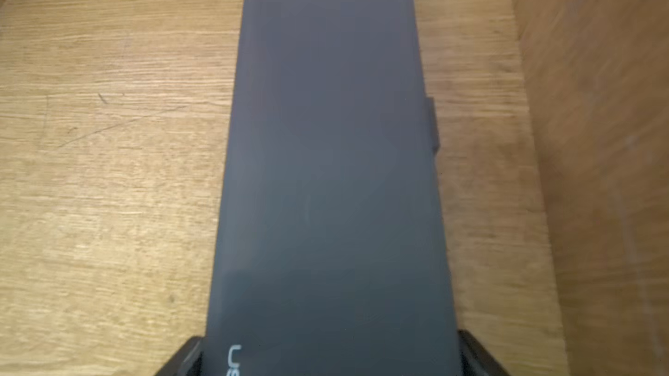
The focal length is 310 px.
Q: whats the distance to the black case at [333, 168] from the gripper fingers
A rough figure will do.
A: 2 inches
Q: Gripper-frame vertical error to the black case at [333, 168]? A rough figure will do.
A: up by 2 inches
